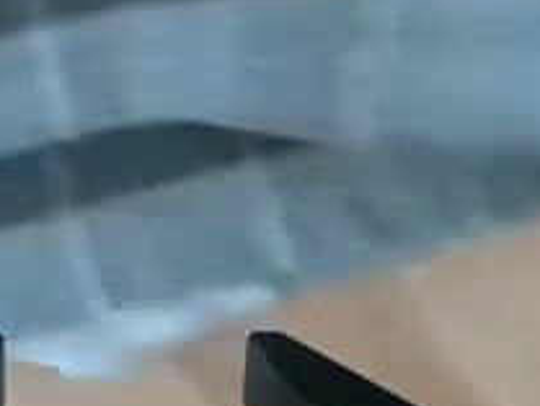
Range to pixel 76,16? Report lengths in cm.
14.2cm

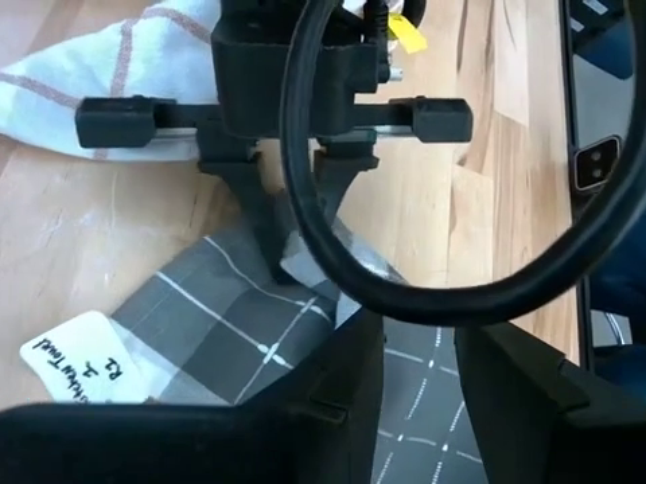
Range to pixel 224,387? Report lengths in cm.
22.7cm

